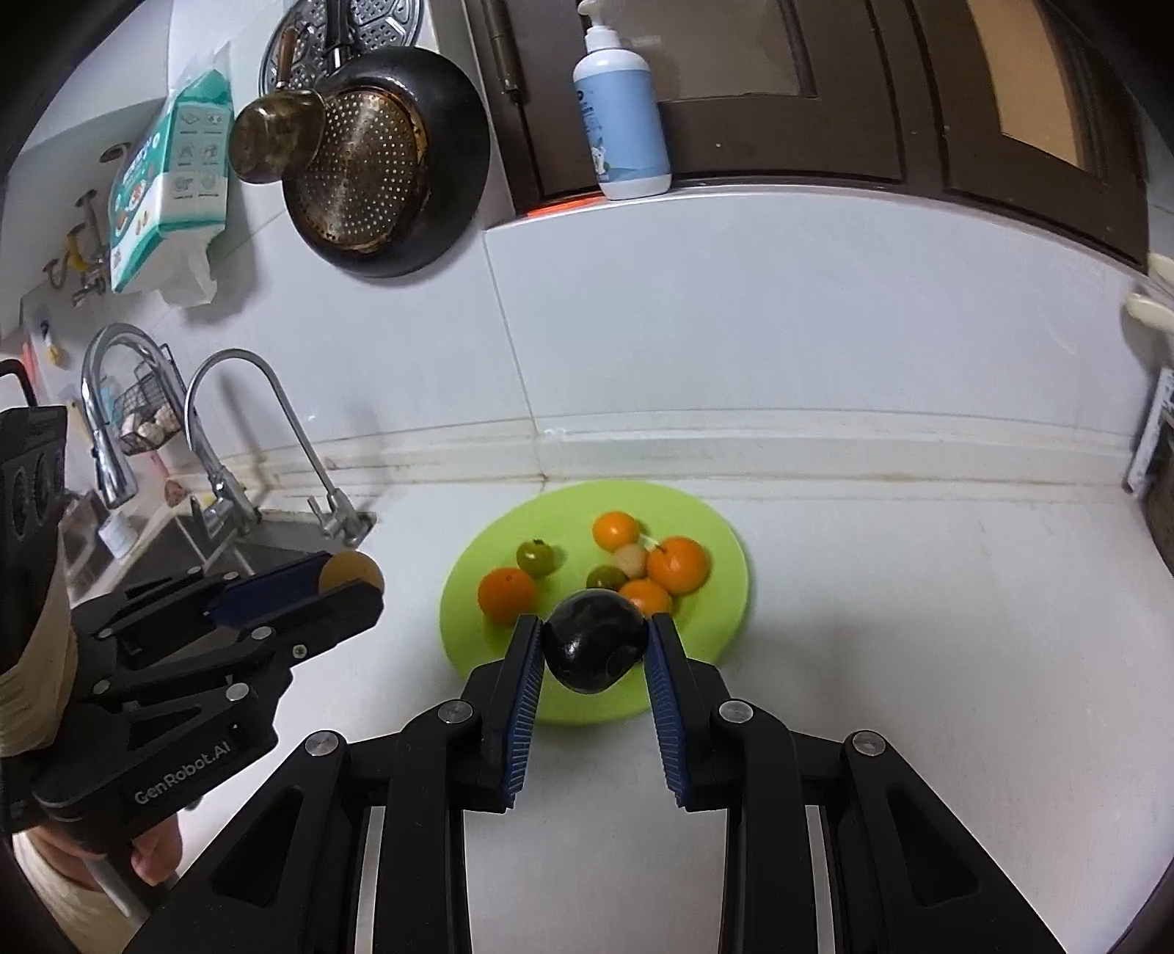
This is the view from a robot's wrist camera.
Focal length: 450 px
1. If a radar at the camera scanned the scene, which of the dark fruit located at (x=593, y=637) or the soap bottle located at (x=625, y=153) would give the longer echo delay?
the soap bottle
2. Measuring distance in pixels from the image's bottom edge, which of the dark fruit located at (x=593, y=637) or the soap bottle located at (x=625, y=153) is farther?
the soap bottle
